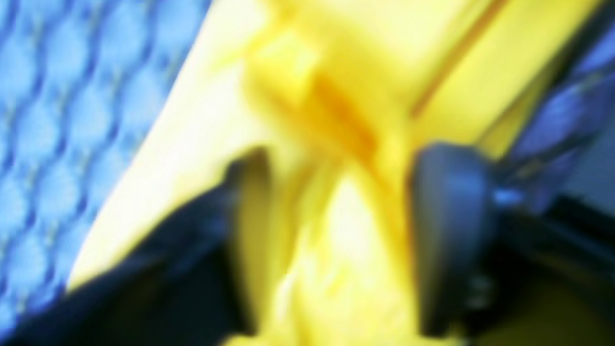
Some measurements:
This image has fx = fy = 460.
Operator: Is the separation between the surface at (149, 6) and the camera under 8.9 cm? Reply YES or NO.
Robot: NO.
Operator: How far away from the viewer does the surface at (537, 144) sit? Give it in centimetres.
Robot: About 14.9 cm from the camera.
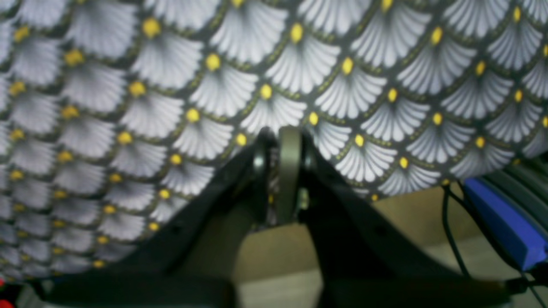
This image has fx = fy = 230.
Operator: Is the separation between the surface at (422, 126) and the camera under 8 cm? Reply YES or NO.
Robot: NO.
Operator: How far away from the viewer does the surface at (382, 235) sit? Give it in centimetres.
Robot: About 6.2 cm from the camera.
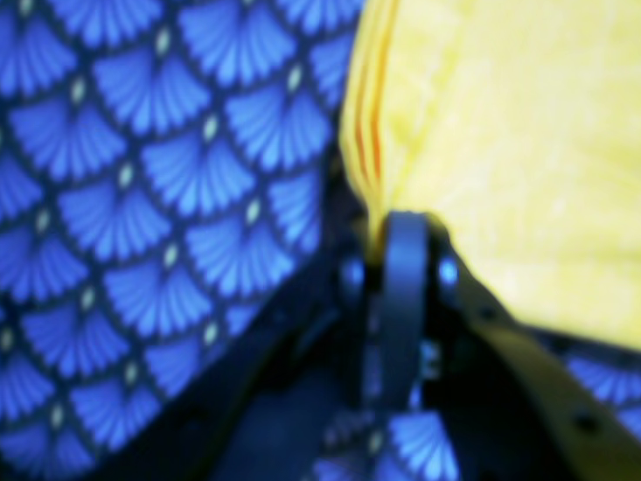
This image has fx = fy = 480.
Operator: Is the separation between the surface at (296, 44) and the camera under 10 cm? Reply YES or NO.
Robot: NO.
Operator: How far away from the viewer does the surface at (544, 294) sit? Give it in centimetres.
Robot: About 12.2 cm from the camera.
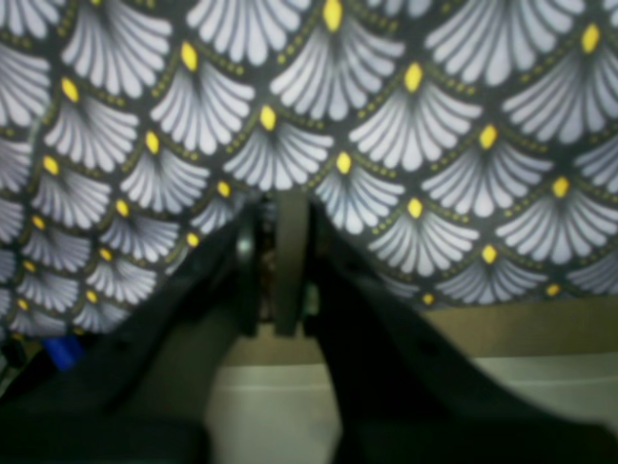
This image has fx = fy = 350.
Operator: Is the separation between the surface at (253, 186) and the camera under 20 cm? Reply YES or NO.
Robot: YES.
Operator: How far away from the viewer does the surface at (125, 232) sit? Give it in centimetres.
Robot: About 12.1 cm from the camera.
